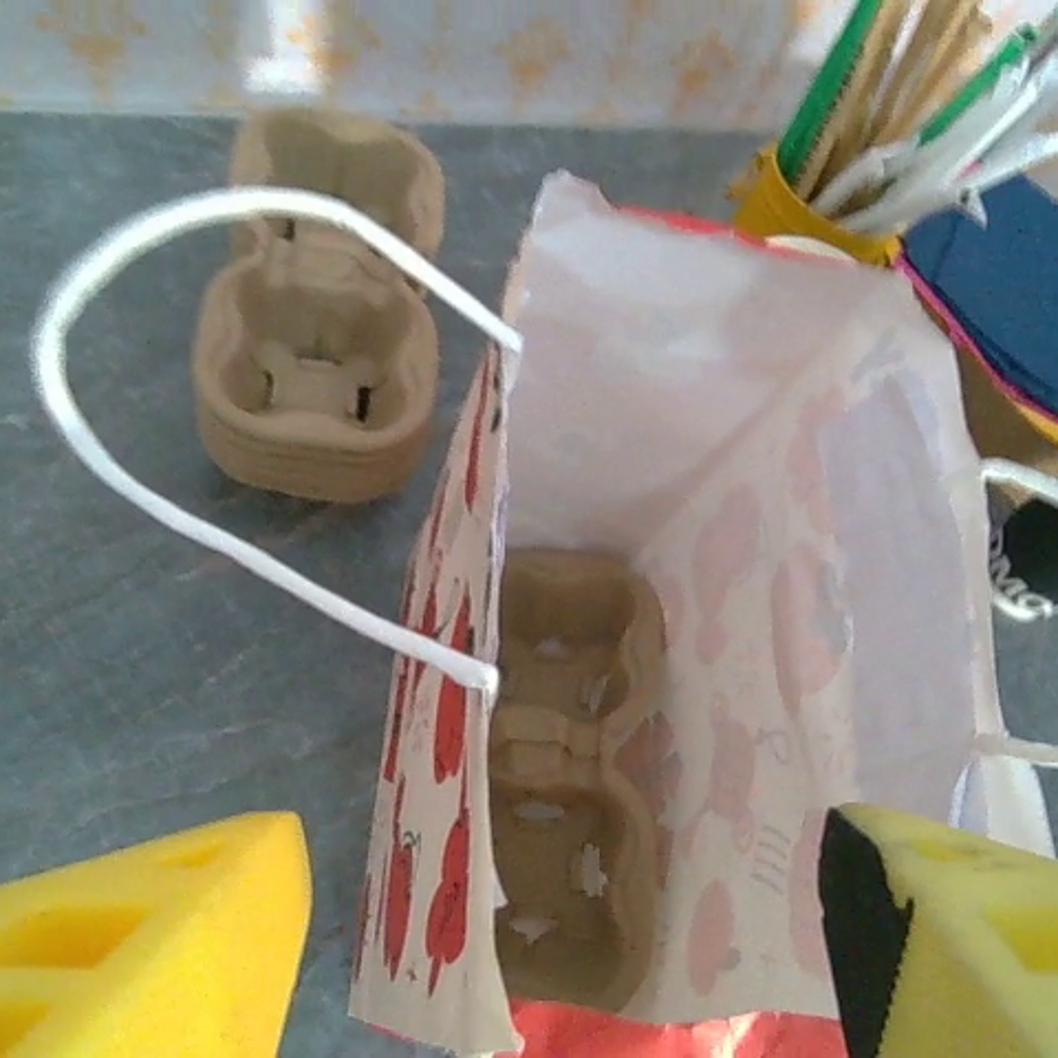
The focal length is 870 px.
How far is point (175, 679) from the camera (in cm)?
39.6
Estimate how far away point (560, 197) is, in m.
0.23
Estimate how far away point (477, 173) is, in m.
0.60
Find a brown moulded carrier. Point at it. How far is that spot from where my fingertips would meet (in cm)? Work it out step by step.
Where the fingertips would meet: pixel (560, 851), depth ≈ 9.4 cm
Brown moulded carrier: pixel (318, 342), depth ≈ 43.4 cm
Ahead = object depth - fingertip depth = 43.4 - 9.4 = 34.0 cm
Right of the fingertips ≈ -11.7 cm
Down from the fingertips ≈ -12.9 cm
Distance = sqrt(ahead^2 + right^2 + down^2) = sqrt(34.0^2 + (-11.7)^2 + (-12.9)^2) = 38.2 cm
